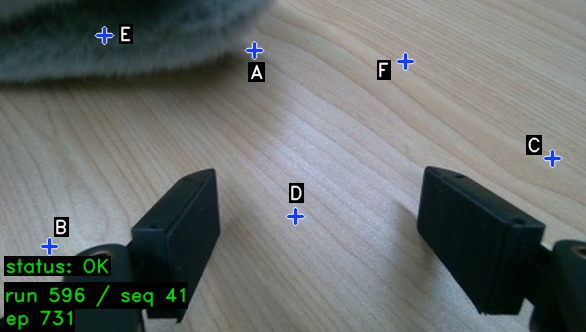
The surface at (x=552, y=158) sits 118 mm from the camera.
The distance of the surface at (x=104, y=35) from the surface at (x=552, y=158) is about 187 mm.
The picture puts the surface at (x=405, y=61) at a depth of 146 mm.
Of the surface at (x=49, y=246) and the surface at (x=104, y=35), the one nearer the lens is the surface at (x=49, y=246).
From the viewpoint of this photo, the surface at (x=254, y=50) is 150 mm away.
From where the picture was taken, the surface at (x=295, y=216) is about 107 mm away.
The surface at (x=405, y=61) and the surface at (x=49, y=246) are 164 mm apart.
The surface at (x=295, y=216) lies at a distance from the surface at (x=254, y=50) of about 89 mm.
